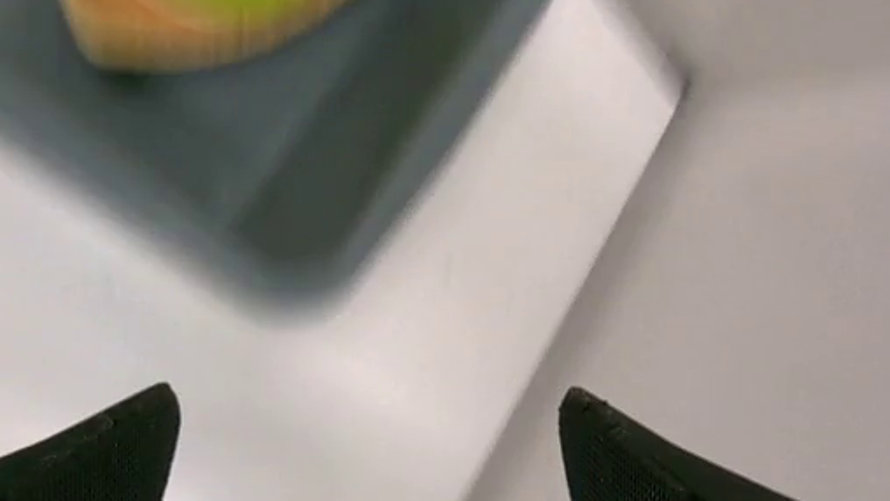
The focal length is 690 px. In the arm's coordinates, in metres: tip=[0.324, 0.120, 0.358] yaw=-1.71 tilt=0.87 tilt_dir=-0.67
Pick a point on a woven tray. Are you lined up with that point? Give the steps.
Woven tray: pixel (127, 28)
Going straight down, the gripper lands at: (113, 272)
Gap right in the image: about 0.006 m
Gap up in the image: about 0.139 m
Image right, in the arm's axes = (cos(yaw), sin(yaw)) = (cos(-1.71), sin(-1.71)) = (-0.139, -0.990)
Image up, in the arm's axes = (-sin(yaw), cos(yaw)) = (0.990, -0.139)
Move = gap right * image right + gap up * image up = 0.006 * (-0.139, -0.990) + 0.139 * (0.990, -0.139) = (0.137, -0.025) m
Goal = tip + move = (0.324, 0.120) + (0.137, -0.025) = (0.461, 0.095) m
Distance to move = sqrt(0.137^2 + (-0.025)^2) = 0.139 m
Lined up (within 0.02 m)? 0.139 >= 0.02, so no
